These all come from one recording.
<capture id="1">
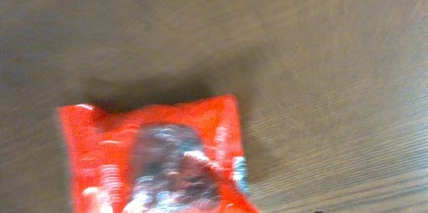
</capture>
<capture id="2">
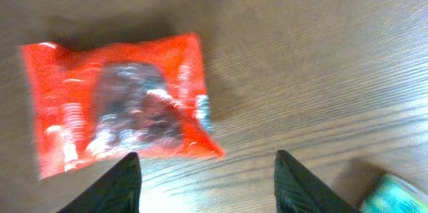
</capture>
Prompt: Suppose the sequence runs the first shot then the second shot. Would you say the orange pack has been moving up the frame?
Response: yes

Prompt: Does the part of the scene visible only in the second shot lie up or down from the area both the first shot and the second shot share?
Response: down

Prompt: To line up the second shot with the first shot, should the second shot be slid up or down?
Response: down

